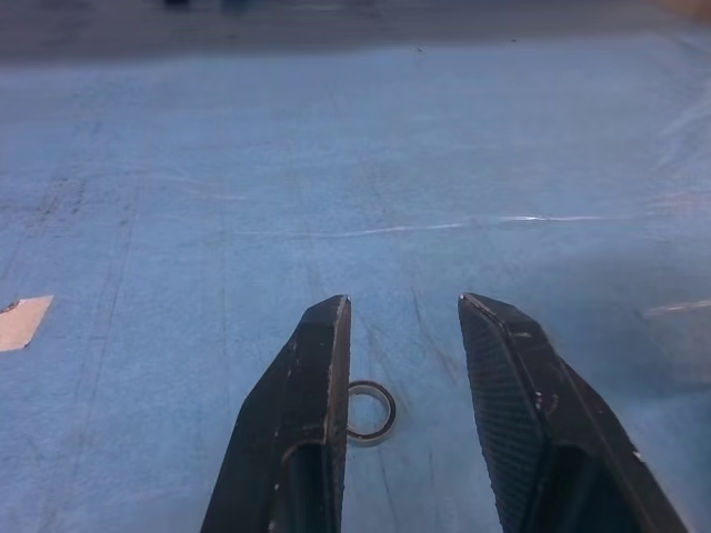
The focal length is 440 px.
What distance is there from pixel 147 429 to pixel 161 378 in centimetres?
1.8

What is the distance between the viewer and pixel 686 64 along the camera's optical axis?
14.75 inches

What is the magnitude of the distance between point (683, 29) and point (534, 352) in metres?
0.545

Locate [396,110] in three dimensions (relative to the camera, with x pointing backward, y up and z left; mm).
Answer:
(-304, 110, -26)

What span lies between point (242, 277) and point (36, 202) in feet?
0.419

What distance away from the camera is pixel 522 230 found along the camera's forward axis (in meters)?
0.211

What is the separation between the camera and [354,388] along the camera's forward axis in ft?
0.487

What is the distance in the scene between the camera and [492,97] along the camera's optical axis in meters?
0.321

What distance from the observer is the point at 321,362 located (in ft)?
0.246

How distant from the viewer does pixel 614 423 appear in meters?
0.064

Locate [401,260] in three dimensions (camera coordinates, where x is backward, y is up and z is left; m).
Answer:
(-0.195, 0.004, -0.019)

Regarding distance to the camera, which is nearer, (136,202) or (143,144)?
(136,202)

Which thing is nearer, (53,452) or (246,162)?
(53,452)

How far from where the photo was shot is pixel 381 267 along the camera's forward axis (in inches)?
7.52

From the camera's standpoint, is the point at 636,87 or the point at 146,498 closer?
the point at 146,498

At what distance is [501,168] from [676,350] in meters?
0.131

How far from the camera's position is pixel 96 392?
5.73 inches

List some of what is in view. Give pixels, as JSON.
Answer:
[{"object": "small metal ring", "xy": [370, 408]}]
